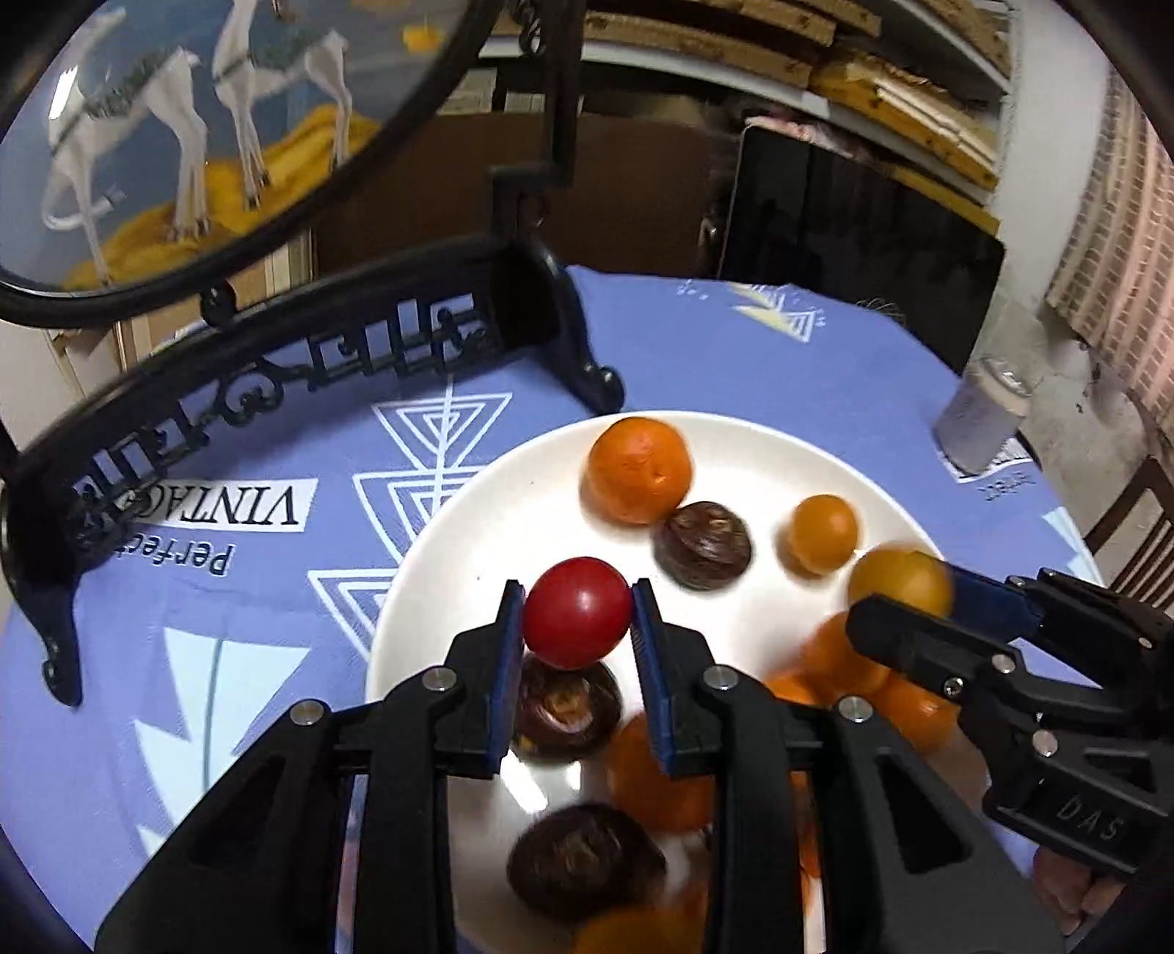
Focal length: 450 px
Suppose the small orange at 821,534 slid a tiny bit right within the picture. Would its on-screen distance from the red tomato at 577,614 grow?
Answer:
yes
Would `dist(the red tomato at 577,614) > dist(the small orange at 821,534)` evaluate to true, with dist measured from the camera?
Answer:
no
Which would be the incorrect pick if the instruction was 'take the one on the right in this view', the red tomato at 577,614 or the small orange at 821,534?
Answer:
the red tomato
